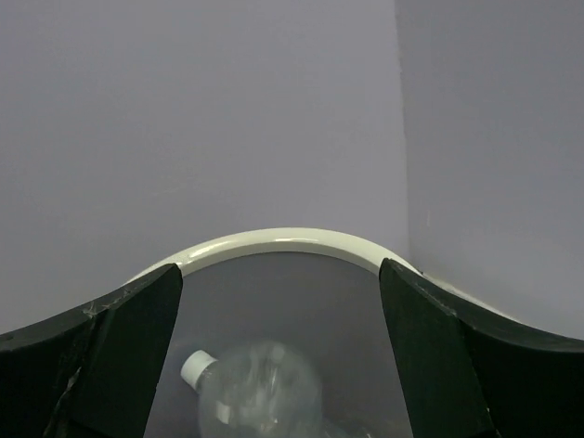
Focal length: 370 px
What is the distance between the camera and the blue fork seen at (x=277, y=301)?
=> No blue fork visible.
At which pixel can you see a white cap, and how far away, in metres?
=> (x=197, y=368), 0.322 metres
